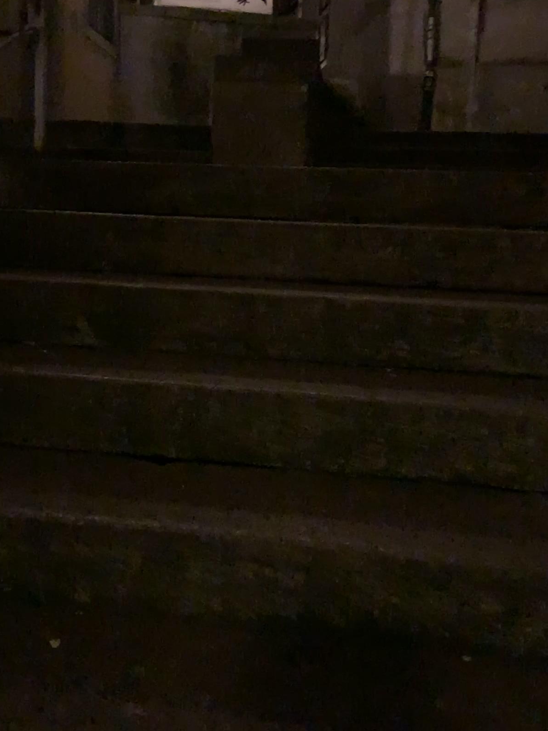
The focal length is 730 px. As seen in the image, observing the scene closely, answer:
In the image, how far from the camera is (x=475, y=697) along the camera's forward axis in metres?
1.08

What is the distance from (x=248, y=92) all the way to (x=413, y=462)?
9.31 ft

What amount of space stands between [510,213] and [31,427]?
1.47 metres

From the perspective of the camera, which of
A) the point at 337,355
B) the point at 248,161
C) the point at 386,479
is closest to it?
the point at 386,479

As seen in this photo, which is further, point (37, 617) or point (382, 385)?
point (382, 385)

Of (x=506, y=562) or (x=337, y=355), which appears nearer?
(x=506, y=562)

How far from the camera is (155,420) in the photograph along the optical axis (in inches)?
60.3

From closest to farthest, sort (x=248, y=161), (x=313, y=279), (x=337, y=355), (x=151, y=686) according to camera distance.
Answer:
(x=151, y=686), (x=337, y=355), (x=313, y=279), (x=248, y=161)

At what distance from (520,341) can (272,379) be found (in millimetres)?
596

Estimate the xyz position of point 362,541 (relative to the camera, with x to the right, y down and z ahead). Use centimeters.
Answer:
(15, 29, 122)

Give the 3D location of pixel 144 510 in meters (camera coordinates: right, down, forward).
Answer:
(-0.22, 0.25, 1.28)

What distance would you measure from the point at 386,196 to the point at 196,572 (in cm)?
144

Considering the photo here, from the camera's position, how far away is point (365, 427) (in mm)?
1474

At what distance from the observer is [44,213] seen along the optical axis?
2308mm

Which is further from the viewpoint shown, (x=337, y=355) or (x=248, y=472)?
(x=337, y=355)

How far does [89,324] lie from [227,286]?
1.20 ft

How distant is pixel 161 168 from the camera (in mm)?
2514

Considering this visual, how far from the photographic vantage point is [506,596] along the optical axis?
1.16 m

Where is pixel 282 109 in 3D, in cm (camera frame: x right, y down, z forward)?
(5, -133, 376)

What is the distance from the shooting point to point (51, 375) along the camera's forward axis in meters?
1.57

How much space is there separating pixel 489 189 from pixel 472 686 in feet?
5.23

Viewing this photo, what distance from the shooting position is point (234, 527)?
1.23 metres

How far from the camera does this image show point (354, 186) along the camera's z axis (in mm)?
2328
